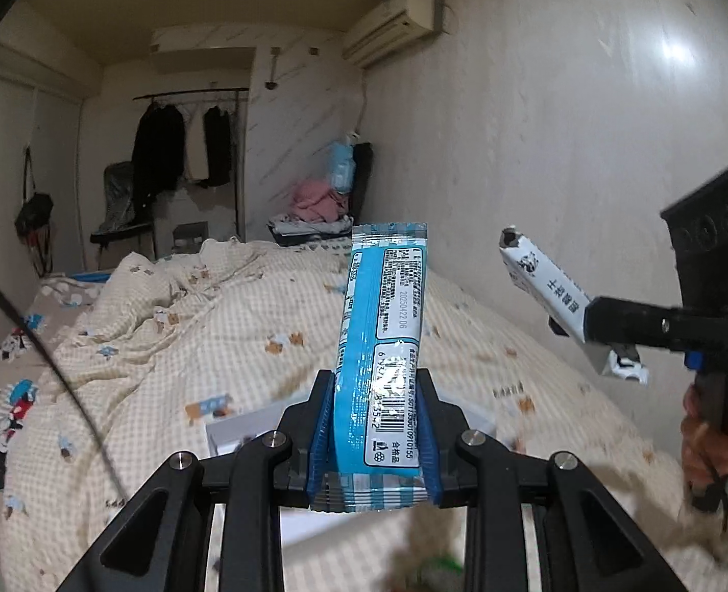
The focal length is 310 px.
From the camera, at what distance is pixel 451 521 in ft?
0.662

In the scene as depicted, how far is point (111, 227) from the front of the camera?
165.7cm

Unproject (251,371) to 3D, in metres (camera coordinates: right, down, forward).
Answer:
(-0.165, 0.111, 0.433)

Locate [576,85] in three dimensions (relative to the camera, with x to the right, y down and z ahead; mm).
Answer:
(543, -550, 531)

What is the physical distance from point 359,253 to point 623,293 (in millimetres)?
718

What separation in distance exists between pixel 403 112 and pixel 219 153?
1.324 m

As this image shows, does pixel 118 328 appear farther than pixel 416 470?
Yes

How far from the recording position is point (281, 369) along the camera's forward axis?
1.493 feet

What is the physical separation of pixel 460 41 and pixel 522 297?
976mm

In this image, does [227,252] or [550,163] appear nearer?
[550,163]

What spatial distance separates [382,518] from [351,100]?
212.1 cm

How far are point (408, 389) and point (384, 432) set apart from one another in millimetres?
17

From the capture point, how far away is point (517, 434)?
1.163 ft

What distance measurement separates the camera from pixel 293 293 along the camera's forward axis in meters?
0.638

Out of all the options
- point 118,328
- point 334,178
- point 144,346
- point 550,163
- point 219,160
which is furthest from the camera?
point 219,160

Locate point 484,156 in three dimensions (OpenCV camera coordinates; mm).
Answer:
(391, -458, 898)

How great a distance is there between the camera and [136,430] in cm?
32.2

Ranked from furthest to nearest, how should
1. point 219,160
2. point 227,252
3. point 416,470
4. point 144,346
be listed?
point 219,160, point 227,252, point 144,346, point 416,470

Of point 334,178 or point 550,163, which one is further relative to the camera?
point 334,178

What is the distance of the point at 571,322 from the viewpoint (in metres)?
0.113

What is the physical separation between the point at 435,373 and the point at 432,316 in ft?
0.722

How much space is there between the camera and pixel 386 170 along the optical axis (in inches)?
59.22

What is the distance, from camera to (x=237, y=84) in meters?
1.894
